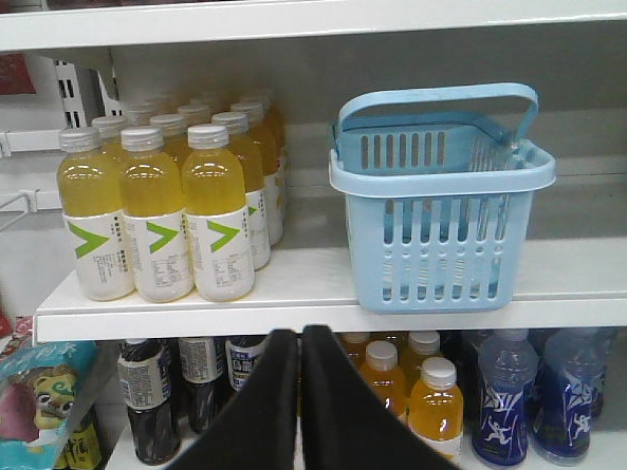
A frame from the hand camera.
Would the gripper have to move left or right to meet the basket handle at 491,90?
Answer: right
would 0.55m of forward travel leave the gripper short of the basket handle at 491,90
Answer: Nope
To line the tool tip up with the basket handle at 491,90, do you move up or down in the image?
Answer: up
